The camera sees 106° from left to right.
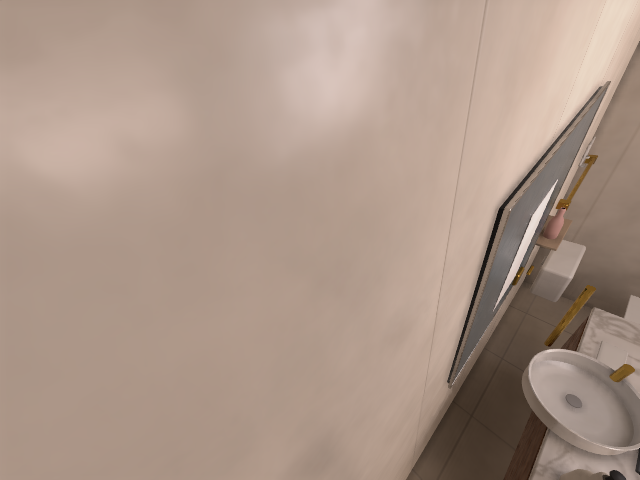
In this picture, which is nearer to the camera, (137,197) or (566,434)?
(137,197)

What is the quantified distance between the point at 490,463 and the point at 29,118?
263.7 centimetres

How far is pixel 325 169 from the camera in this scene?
15.8 centimetres

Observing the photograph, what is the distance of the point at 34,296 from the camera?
0.287 feet

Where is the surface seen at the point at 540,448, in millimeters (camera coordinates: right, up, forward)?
(1014, -959, 1121)

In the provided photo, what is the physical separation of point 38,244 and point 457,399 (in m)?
2.66

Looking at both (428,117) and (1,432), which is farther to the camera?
(428,117)

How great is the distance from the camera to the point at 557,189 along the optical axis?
1.11m

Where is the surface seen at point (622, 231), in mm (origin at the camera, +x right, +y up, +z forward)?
(2333, 66, 1880)

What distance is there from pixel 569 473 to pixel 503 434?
1054 millimetres

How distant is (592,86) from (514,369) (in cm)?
221.7

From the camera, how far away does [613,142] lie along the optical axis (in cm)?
166.2

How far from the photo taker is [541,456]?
42.83 inches

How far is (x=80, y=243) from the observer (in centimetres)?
9.1

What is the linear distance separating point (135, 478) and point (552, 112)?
86.7cm

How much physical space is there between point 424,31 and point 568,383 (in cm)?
184.5

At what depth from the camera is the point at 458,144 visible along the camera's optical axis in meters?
0.28

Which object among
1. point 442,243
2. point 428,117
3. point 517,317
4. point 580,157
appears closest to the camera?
point 428,117

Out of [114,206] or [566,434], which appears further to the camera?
[566,434]

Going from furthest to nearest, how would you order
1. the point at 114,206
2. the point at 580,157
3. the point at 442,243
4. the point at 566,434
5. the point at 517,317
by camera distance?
1. the point at 517,317
2. the point at 580,157
3. the point at 566,434
4. the point at 442,243
5. the point at 114,206

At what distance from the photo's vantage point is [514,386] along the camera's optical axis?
6.613 feet

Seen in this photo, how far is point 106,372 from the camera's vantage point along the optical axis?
4.47 inches

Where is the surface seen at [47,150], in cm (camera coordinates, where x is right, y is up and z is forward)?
(-8.6, 2.8, 7.7)
